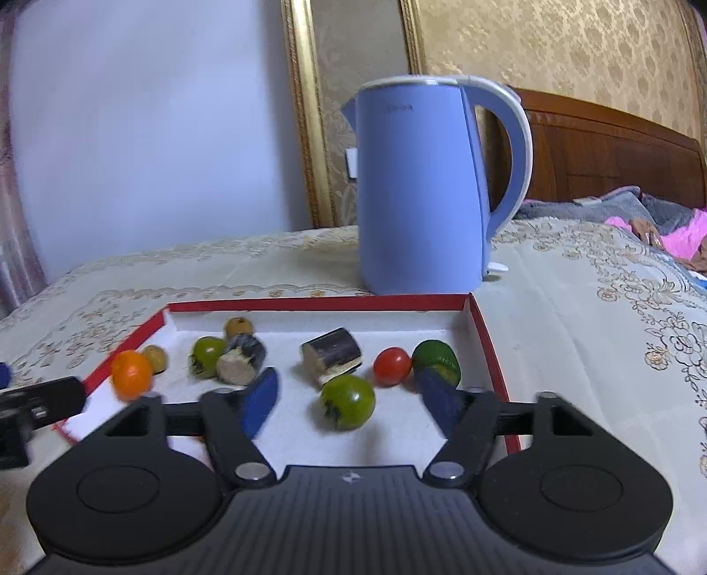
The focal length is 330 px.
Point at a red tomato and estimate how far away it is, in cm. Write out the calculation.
Location: (393, 364)
Opposite edges: (376, 380), (406, 353)
Apparent size = √((406 − 376)² + (380 − 353)²) = 40 px
True size ≈ 2.9 cm
Distance from the camera = focal length × true size / apparent size = 330 × 2.9 / 40 = 23.9 cm
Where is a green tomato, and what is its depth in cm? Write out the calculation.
Location: (347, 398)
Opposite edges: (324, 409), (374, 393)
Apparent size = √((374 − 324)² + (409 − 393)²) = 52 px
True size ≈ 3.1 cm
Distance from the camera = focal length × true size / apparent size = 330 × 3.1 / 52 = 19.7 cm
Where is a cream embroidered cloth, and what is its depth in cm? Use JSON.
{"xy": [590, 318], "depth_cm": 26.3}
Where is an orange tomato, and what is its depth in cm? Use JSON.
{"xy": [131, 370], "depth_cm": 22.7}
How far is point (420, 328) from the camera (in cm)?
28.5
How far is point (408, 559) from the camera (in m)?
0.036
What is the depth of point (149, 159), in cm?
90.4
